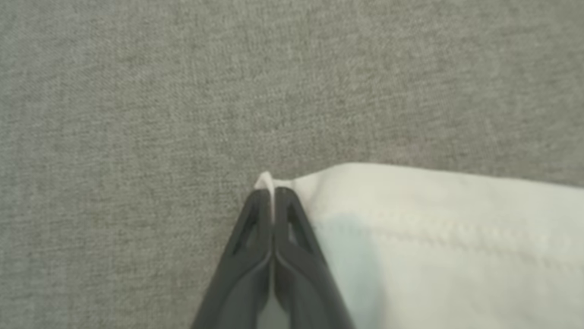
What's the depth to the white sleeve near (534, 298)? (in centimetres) 8.2 centimetres
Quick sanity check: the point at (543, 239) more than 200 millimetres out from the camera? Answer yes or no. no
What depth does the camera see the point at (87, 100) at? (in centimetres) 10.3 centimetres
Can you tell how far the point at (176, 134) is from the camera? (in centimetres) 9.9 centimetres
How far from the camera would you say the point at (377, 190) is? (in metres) 0.092 metres
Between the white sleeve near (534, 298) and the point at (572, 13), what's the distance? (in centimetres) 7.5 centimetres
